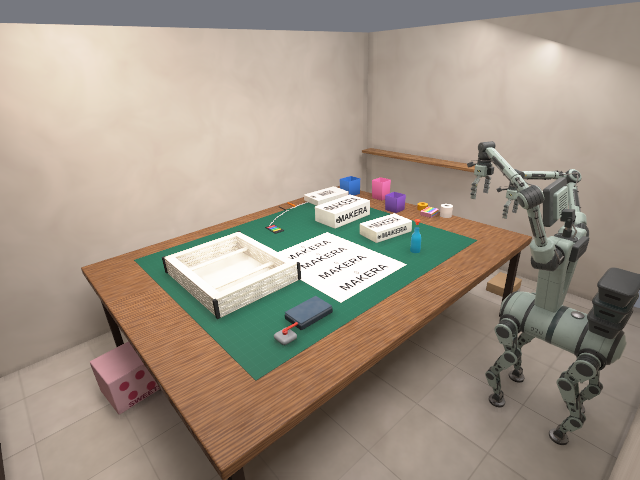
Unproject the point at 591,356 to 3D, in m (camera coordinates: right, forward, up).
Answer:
(1.289, 1.785, -0.553)

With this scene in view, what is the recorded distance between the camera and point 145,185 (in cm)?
293.3

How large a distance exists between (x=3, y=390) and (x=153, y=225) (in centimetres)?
147.7

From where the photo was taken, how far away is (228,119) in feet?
10.613

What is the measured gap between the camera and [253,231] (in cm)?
301.0

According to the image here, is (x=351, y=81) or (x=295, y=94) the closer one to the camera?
(x=295, y=94)

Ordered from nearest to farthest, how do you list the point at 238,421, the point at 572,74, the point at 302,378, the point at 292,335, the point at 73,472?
1. the point at 238,421
2. the point at 302,378
3. the point at 292,335
4. the point at 73,472
5. the point at 572,74

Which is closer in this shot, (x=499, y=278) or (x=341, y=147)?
(x=499, y=278)

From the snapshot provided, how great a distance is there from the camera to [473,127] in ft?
11.447

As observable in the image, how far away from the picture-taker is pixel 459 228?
9.565 feet

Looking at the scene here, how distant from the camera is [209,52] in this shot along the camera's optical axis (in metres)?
2.964

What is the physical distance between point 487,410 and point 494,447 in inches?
9.65

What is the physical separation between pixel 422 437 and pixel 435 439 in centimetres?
7.0

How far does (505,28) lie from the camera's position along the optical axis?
3.043m

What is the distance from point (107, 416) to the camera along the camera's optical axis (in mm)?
2320

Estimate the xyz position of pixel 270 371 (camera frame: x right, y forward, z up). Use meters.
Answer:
(-0.214, 1.627, -0.569)

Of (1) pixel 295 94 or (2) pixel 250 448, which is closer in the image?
(2) pixel 250 448

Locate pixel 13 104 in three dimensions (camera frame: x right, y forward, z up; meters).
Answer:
(-1.857, 2.278, 0.821)

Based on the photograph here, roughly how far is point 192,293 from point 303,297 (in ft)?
2.124

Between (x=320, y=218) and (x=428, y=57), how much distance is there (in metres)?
1.950

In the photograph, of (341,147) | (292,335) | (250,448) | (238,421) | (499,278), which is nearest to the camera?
(250,448)

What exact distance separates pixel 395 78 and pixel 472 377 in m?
2.989

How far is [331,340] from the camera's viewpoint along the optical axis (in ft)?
5.891
